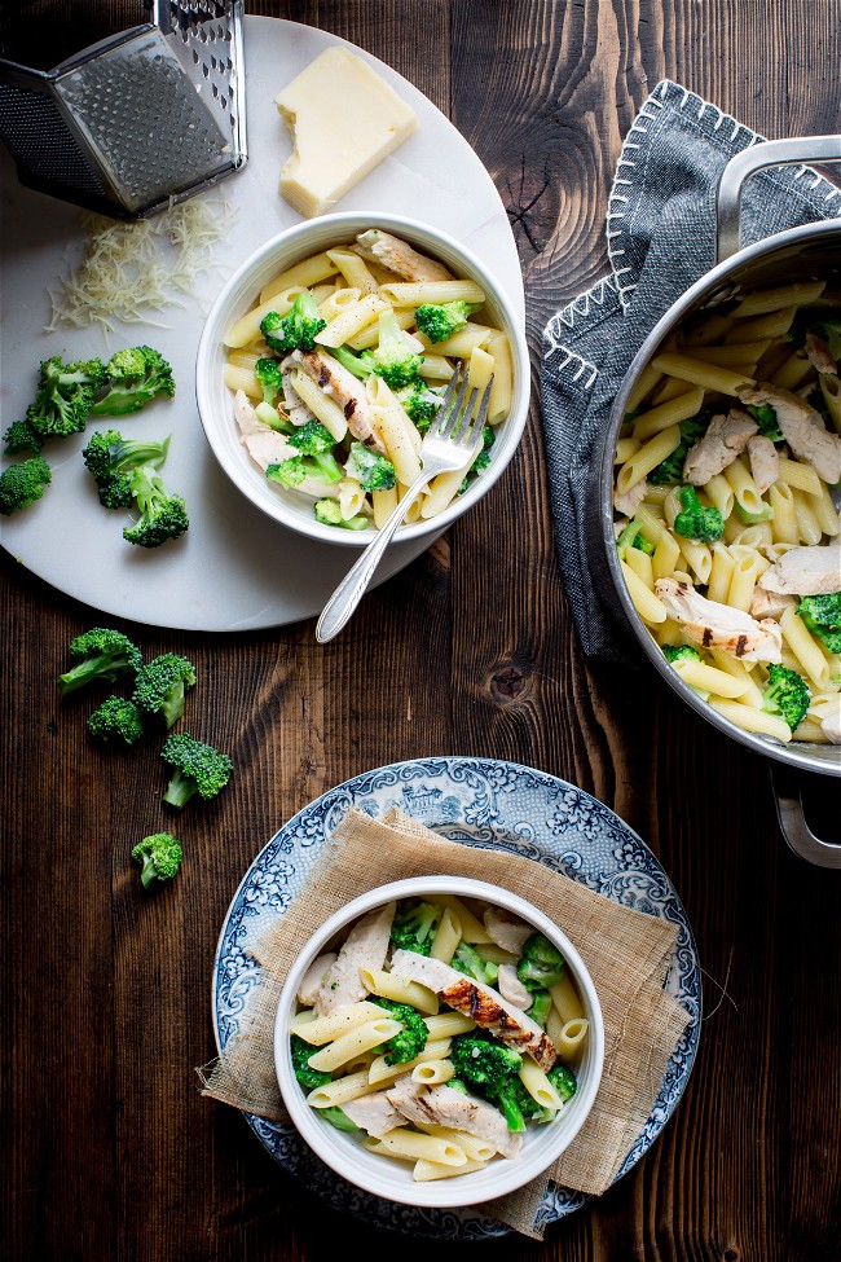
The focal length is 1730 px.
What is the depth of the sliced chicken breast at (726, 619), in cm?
85.4
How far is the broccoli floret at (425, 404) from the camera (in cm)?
84.5
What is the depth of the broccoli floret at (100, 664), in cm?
89.3
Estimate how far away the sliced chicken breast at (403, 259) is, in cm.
84.7
